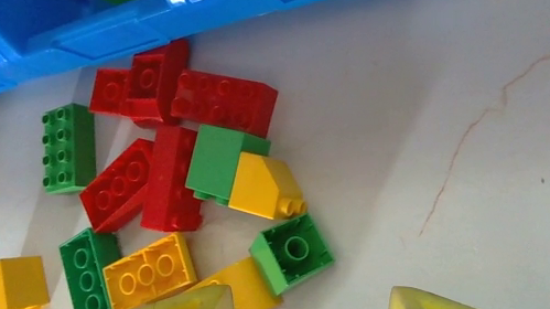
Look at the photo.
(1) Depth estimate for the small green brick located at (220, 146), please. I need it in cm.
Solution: Roughly 24.6 centimetres from the viewpoint.
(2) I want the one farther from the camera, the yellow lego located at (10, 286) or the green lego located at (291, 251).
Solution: The yellow lego is further.
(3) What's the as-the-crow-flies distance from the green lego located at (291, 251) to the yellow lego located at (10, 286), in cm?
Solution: I get 21.8 centimetres.
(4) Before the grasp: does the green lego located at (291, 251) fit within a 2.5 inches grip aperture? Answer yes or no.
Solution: yes
